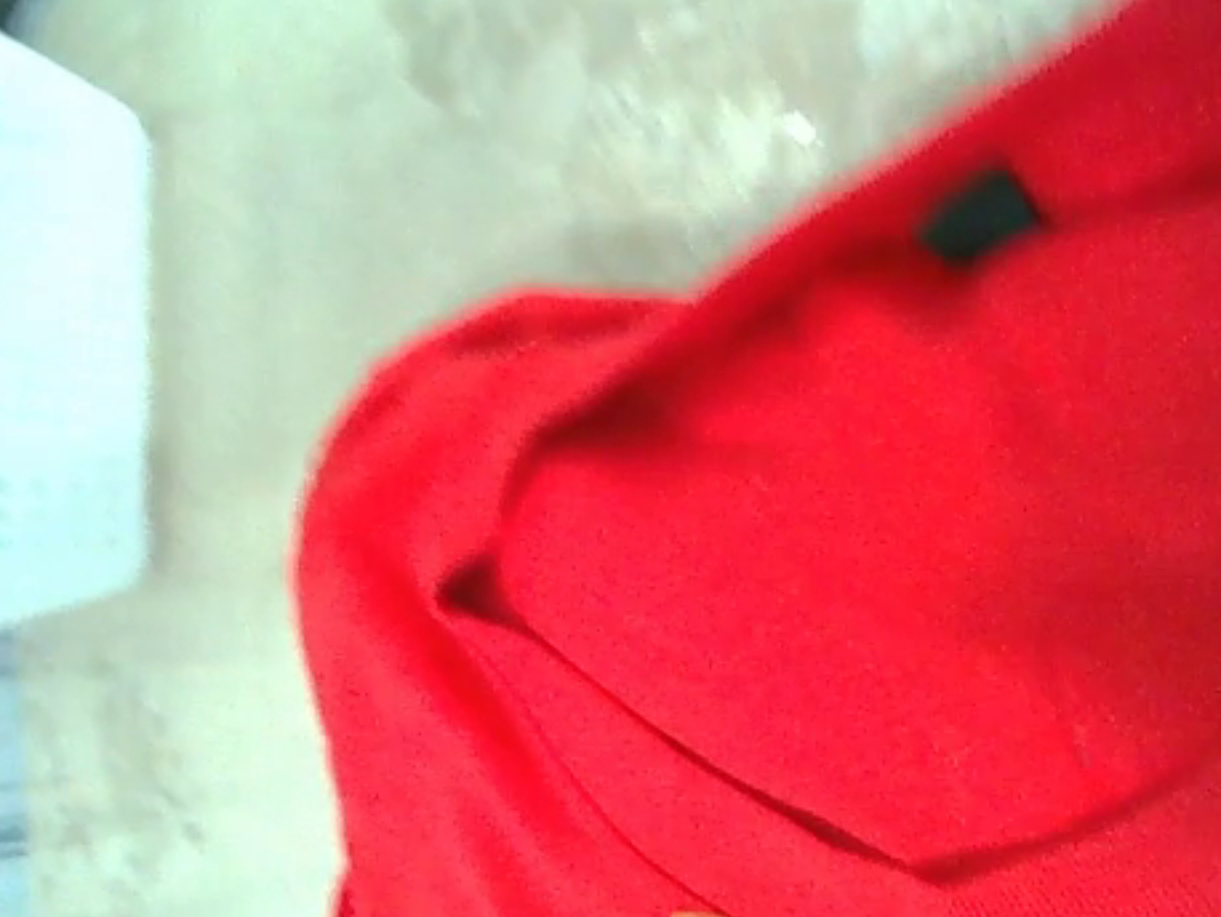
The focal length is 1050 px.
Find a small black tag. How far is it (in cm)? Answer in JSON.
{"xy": [993, 209], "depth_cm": 14.2}
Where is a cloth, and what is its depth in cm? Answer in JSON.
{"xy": [998, 625], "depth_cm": 13.7}
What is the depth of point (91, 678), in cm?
50.9
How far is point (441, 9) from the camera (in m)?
0.27
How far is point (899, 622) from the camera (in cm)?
14.5
